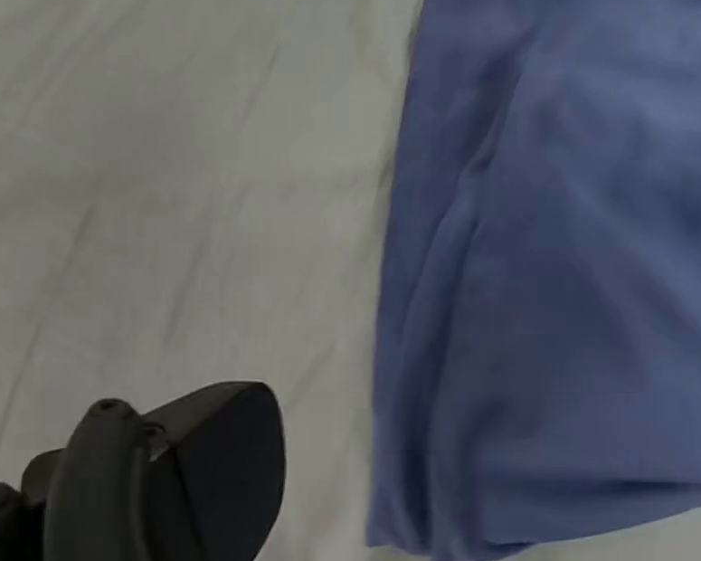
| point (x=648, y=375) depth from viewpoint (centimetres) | 17.9 |
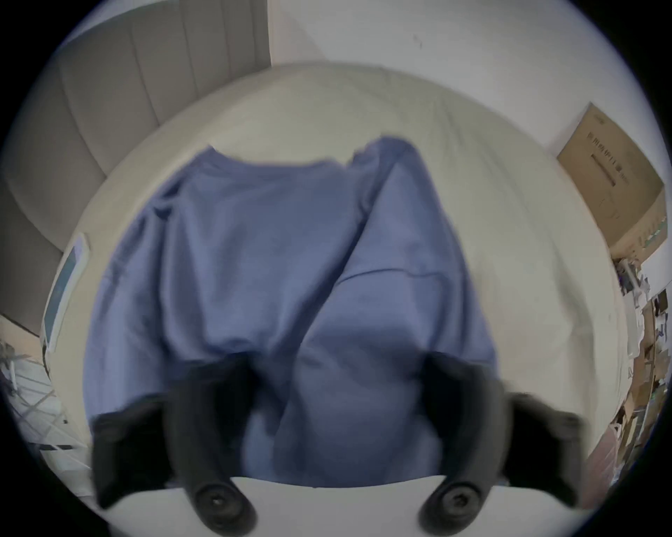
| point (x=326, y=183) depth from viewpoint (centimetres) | 17.4 |
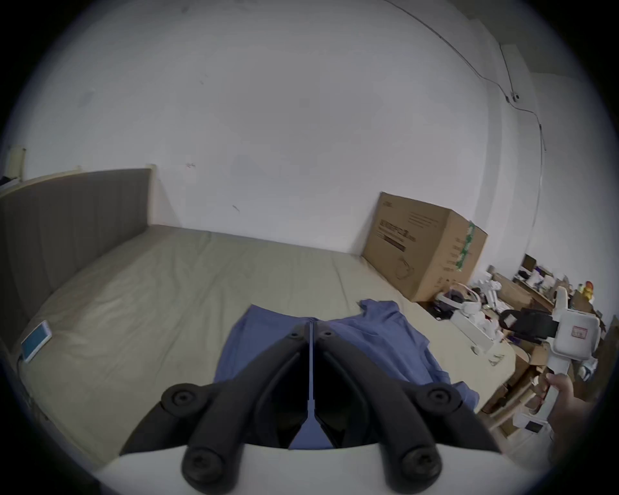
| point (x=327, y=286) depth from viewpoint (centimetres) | 76.2 |
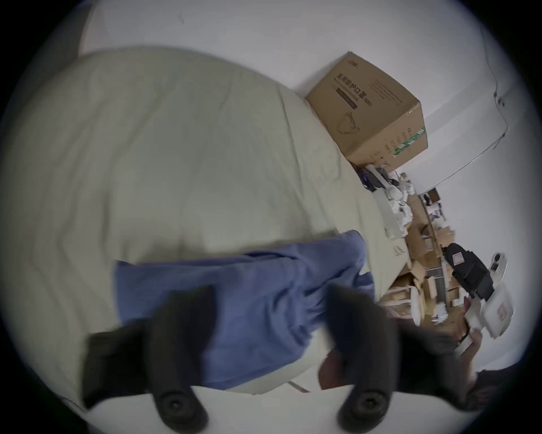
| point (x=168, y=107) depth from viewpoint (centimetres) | 24.0 |
